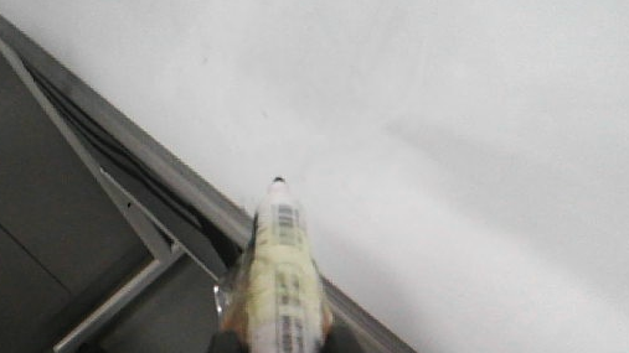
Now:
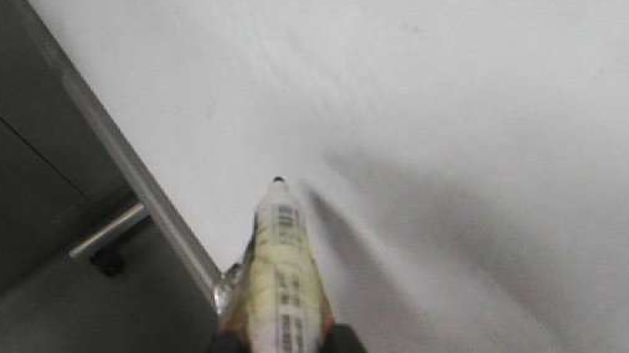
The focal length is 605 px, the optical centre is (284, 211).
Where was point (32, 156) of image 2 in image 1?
[16, 250]
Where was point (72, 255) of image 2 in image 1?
[56, 351]
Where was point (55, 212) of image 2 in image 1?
[38, 308]
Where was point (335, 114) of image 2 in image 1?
[301, 20]
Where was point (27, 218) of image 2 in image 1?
[11, 317]
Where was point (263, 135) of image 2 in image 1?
[249, 65]
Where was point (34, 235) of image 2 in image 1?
[17, 335]
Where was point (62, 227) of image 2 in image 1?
[45, 324]
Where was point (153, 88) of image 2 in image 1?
[153, 73]
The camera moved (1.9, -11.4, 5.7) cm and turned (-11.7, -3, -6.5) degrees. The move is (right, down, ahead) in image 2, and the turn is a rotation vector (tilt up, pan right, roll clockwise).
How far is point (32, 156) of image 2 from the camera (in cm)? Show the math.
In image 1: (16, 250)
Lens distortion: small
Corrected for the turn = (16, 250) rotated by (11.7, 3, 6.5) degrees = (54, 98)
Parallax in y = 98 - 156 = -58 px
Pixels from centre = 98 - 211 = -113 px
Depth = (focal length * move down - pixels from centre * move ahead) / parallax = (605 * (-11.4) - (-113) * 5.7) / (-58) = (-6897 - (-644.1)) / (-58) = -6252.9 / (-58) = 107.8 cm
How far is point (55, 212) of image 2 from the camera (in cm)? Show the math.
In image 1: (38, 308)
Lens distortion: small
Corrected for the turn = (38, 308) rotated by (11.7, 3, 6.5) degrees = (74, 157)
Parallax in y = 157 - 212 = -55 px
Pixels from centre = 157 - 211 = -54 px
Depth = (focal length * move down - pixels from centre * move ahead) / parallax = (605 * (-11.4) - (-54) * 5.7) / (-55) = (-6897 - (-307.8)) / (-55) = -6589.2 / (-55) = 119.8 cm
